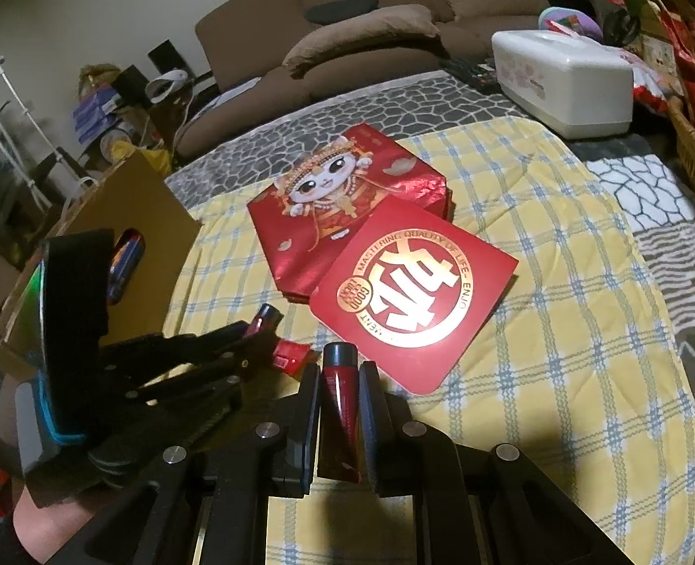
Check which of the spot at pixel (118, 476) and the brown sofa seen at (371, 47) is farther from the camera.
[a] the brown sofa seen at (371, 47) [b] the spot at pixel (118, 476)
a

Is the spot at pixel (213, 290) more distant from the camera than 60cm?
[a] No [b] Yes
a

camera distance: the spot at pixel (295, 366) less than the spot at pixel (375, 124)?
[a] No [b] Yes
b

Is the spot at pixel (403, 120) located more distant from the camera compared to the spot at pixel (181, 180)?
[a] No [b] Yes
a

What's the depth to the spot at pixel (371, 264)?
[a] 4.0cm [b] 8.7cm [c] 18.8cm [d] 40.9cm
c

